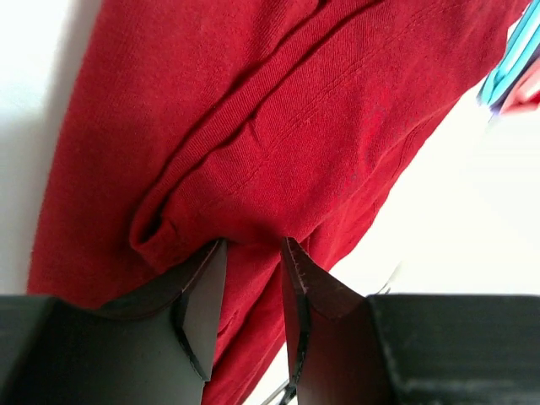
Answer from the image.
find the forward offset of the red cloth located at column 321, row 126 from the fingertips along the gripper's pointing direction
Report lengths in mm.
37
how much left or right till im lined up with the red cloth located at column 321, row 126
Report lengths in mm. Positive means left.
-30
